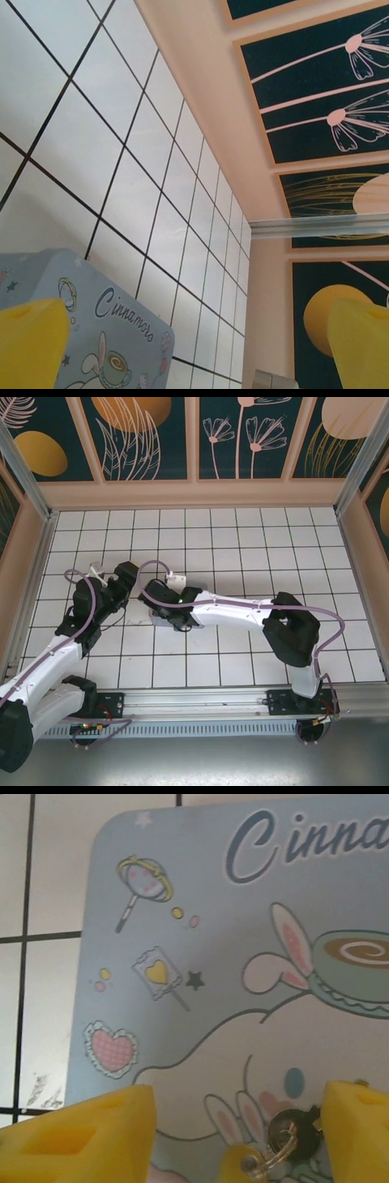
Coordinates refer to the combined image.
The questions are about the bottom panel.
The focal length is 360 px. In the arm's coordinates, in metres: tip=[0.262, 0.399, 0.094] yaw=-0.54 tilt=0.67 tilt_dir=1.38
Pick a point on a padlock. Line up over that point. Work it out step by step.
Padlock: pixel (295, 1124)
Going straight down, the gripper lands at: (246, 1096)
Error right in the picture ≈ 0.013 m
Error up in the picture ≈ -0.008 m
Picture right, in the arm's axes = (cos(yaw), sin(yaw)) = (cos(-0.54), sin(-0.54)) = (0.858, -0.514)
Picture up, in the arm's axes = (-sin(yaw), cos(yaw)) = (0.514, 0.858)
Move = error right × picture right + error up × picture up = 0.013 × (0.858, -0.514) + (-0.008) × (0.514, 0.858) = (0.007, -0.014) m
New position = tip + move = (0.262, 0.399) + (0.007, -0.014) = (0.269, 0.385) m
Length of the move = √(0.007² + (-0.014)²) = 0.016 m
Lined up to begin with (within 0.02 m)? 0.016 < 0.02, so yes
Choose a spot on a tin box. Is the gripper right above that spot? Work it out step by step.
Tin box: pixel (214, 929)
Going straight down, the gripper lands at: (246, 1096)
Error right in the picture ≈ -0.008 m
Error up in the picture ≈ 0.048 m
Picture right, in the arm's axes = (cos(yaw), sin(yaw)) = (cos(-0.54), sin(-0.54)) = (0.858, -0.514)
Picture up, in the arm's axes = (-sin(yaw), cos(yaw)) = (0.514, 0.858)
Move = error right × picture right + error up × picture up = -0.008 × (0.858, -0.514) + 0.048 × (0.514, 0.858) = (0.018, 0.045) m
New position = tip + move = (0.262, 0.399) + (0.018, 0.045) = (0.280, 0.444) m
Length of the move = √(0.018² + 0.045²) = 0.048 m
Lined up (within 0.02 m)? 0.048 ≥ 0.02, so no
